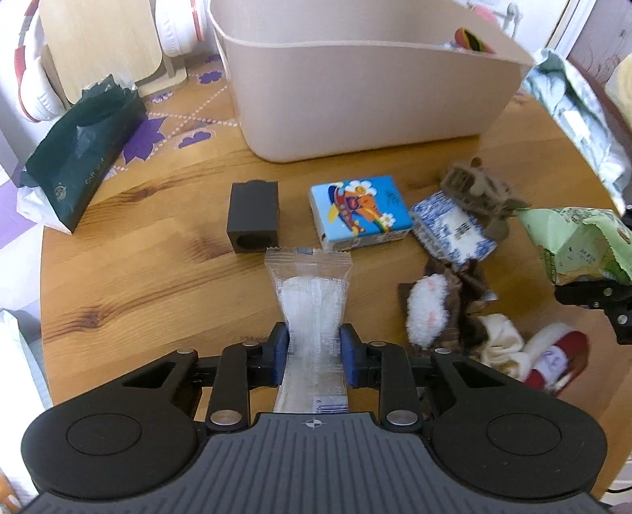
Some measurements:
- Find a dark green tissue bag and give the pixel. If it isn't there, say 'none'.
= <78, 156>
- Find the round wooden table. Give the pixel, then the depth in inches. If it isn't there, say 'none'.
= <154, 277>, 7.4 inches
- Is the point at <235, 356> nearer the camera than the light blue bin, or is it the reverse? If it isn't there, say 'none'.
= none
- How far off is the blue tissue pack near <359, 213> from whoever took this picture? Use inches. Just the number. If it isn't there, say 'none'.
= 8.1
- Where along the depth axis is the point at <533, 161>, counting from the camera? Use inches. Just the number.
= 11.4
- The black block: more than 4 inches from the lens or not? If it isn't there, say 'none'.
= yes
